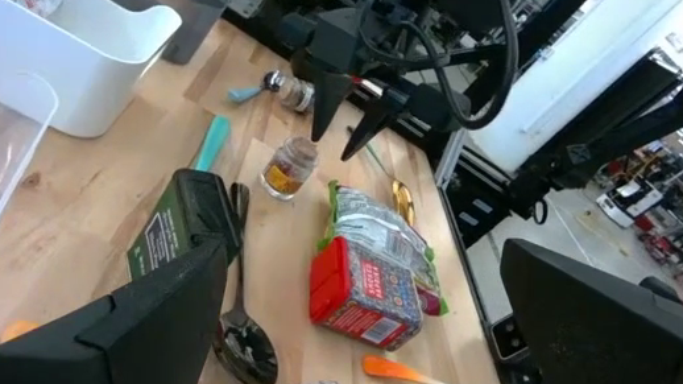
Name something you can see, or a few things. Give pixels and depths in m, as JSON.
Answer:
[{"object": "jar", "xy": [285, 172], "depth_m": 0.413}]

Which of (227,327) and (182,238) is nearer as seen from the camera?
(182,238)

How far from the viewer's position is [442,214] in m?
0.662

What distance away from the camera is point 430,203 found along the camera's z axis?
25.90 inches

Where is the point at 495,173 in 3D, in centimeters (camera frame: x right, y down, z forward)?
(33.3, -4.1, 94.0)

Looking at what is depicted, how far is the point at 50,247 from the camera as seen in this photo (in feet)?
0.828

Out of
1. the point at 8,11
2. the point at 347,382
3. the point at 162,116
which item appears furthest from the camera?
the point at 162,116

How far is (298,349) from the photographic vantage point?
0.315 metres

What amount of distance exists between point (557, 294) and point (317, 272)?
288mm

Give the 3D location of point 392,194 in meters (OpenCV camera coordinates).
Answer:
(0.069, 0.003, 0.595)

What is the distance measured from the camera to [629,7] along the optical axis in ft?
10.227

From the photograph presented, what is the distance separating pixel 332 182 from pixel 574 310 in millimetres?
393

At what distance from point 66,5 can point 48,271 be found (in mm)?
267

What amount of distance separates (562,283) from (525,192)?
2.865ft

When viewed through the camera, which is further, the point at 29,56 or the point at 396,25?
the point at 396,25

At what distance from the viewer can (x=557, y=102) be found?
141.39 inches

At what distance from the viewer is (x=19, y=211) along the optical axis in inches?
10.02

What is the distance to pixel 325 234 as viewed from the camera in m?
0.434
